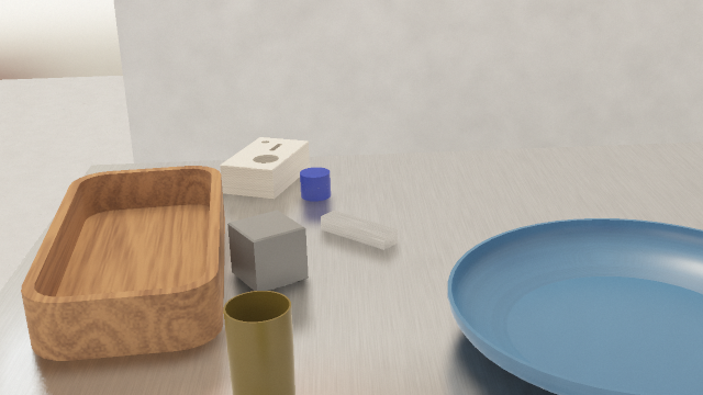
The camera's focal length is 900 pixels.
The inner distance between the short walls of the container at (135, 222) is 9.0 inches.
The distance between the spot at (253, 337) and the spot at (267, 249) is 6.1 inches.
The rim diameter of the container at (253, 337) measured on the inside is 1.4 inches.
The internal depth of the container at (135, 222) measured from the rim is 1.3 inches.
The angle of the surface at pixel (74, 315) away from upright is 0°.
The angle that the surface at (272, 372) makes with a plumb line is 1°.
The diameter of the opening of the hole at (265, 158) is 1.0 inches.
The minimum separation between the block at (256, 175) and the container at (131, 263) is 1.6 inches.
